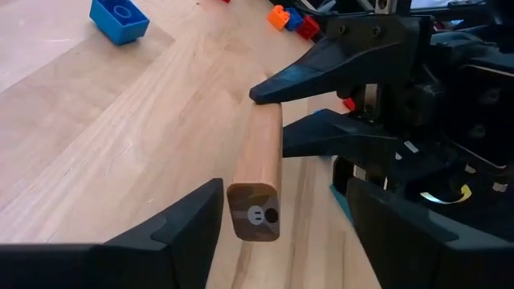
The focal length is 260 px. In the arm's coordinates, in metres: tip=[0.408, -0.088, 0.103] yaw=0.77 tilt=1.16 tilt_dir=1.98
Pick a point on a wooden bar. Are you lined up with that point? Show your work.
Wooden bar: pixel (259, 170)
Spot straight below the gripper: (174, 254)
Gap right in the image ≈ -0.023 m, ignoring height (the point only appears right of the landing spot because of the viewpoint)
Gap up in the image ≈ -0.005 m, ignoring height (the point only appears above the landing spot because of the viewpoint)
Image right, in the arm's axes = (cos(yaw), sin(yaw)) = (cos(0.77), sin(0.77)) = (0.718, 0.696)
Image up, in the arm's axes = (-sin(yaw), cos(yaw)) = (-0.696, 0.718)
Move = gap right × image right + gap up × image up = -0.023 × (0.718, 0.696) + (-0.005) × (-0.696, 0.718) = (-0.013, -0.020) m
Target = tip + move = (0.408, -0.088) + (-0.013, -0.020) = (0.395, -0.108) m
Length of the move = √((-0.013)² + (-0.020)²) = 0.024 m
Lined up (within 0.02 m)? 0.024 ≥ 0.02, so no
